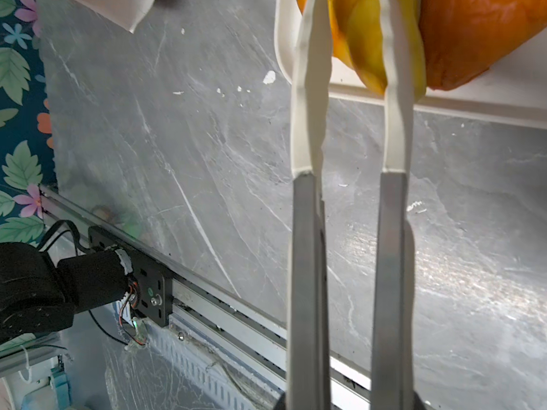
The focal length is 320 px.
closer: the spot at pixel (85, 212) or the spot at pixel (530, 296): The spot at pixel (530, 296)
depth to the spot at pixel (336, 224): 23.2 cm
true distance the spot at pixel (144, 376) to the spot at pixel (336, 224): 39.7 cm
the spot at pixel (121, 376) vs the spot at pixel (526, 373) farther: The spot at pixel (121, 376)
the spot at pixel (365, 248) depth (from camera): 21.6 cm
